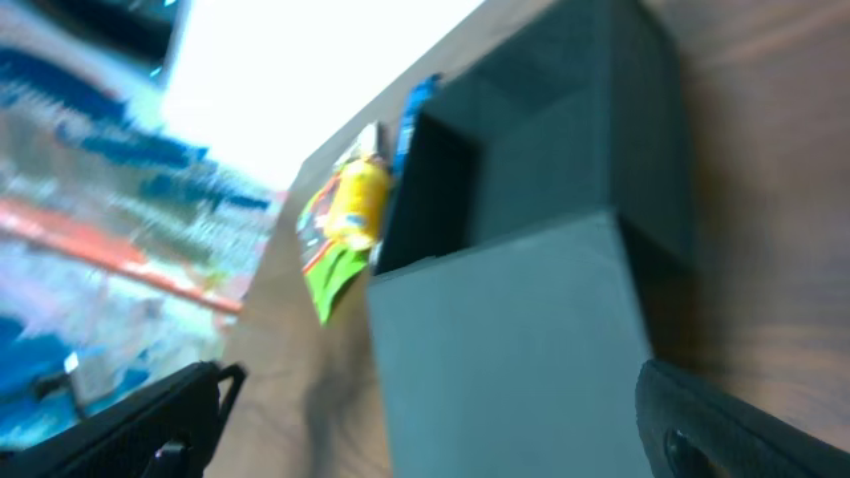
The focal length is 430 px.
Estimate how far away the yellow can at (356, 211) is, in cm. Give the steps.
Real span ~ 10.3 cm
Edge pixels: (348, 245), (370, 158)
Apparent span = sqrt((370 - 348)**2 + (245 - 158)**2) = 90 px
Depth = focal length * real span / apparent span = 430 * 10.3 / 90 = 49.2 cm
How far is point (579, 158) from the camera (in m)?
0.312
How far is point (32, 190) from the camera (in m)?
0.963
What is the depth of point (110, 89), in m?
1.034
